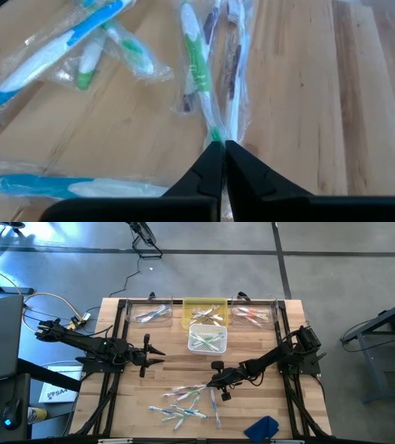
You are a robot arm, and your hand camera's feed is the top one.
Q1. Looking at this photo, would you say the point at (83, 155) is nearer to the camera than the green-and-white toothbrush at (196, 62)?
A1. Yes.

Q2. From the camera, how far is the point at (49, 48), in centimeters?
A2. The point at (49, 48) sits about 15.9 centimeters away.

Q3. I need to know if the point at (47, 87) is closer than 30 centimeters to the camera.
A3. Yes.

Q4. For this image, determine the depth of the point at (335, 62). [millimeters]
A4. The camera is 193 millimeters from the point at (335, 62).

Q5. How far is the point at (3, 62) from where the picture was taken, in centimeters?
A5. Roughly 17.7 centimeters.

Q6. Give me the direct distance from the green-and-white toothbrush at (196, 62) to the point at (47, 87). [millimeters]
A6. Looks like 110 millimeters.

